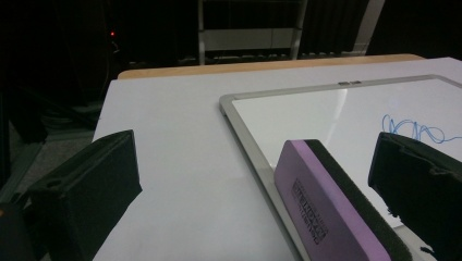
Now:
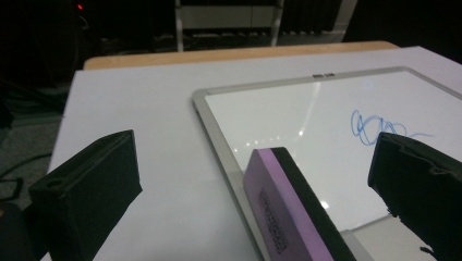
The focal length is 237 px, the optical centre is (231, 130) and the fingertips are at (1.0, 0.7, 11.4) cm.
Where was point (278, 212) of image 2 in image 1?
[315, 199]
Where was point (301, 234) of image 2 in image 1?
[343, 217]
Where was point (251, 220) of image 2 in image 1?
[283, 214]
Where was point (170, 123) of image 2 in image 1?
[198, 125]
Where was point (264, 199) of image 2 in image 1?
[298, 189]
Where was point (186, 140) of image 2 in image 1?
[215, 140]
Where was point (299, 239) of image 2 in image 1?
[340, 223]
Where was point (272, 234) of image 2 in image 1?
[309, 224]
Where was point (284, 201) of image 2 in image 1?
[322, 186]
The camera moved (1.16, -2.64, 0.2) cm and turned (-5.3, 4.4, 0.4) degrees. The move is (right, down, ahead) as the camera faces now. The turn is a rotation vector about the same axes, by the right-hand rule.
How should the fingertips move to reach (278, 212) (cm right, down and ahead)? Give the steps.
Same point in image 1: (315, 199)
Lens distortion: small
Without the rotation = (315, 199) rotated by (5.3, -4.4, -0.4) degrees = (294, 174)
Disparity in y = 174 − 212 = -38 px
Pixels from centre = 174 − 130 = 44 px
Depth = (focal length × move down − pixels from centre × move ahead) ÷ disparity = (237 × (-2.64) − 44 × 0.2) ÷ (-38) = (-625.68 − 8.8) ÷ (-38) = -634.48 ÷ (-38) = 16.7 cm
Right of the camera = (x − centre x) × depth ÷ focal length = (278 − 231) × 16.7 ÷ 237 = 3.3 cm
Down from the camera = (y − centre y) × depth ÷ focal length = (212 − 130) × 16.7 ÷ 237 = 5.8 cm
Offset = (right, down, depth) − fingertips = (3.3, 5.8, 16.7) − (1.0, 0.7, 11.4) = (2.3, 5.1, 5.3) cm
Would closing now pinch that exact spot? no
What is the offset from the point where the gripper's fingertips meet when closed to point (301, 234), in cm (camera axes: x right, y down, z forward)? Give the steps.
Same point in image 1: (343, 217)
Lens distortion: small
Without the rotation = (343, 217) rotated by (5.3, -4.4, -0.4) degrees = (319, 190)
Disparity in y = 190 − 234 = -44 px
Pixels from centre = 190 − 130 = 60 px
Depth = (focal length × move down − pixels from centre × move ahead) ÷ disparity = (237 × (-2.64) − 60 × 0.2) ÷ (-44) = (-625.68 − 12) ÷ (-44) = -637.68 ÷ (-44) = 14.5 cm
Right of the camera = (x − centre x) × depth ÷ focal length = (301 − 231) × 14.5 ÷ 237 = 4.3 cm
Down from the camera = (y − centre y) × depth ÷ focal length = (234 − 130) × 14.5 ÷ 237 = 6.4 cm
Offset = (right, down, depth) − fingertips = (4.3, 6.4, 14.5) − (1.0, 0.7, 11.4) = (3.3, 5.7, 3.1) cm
Would closing now pinch that exact spot? no
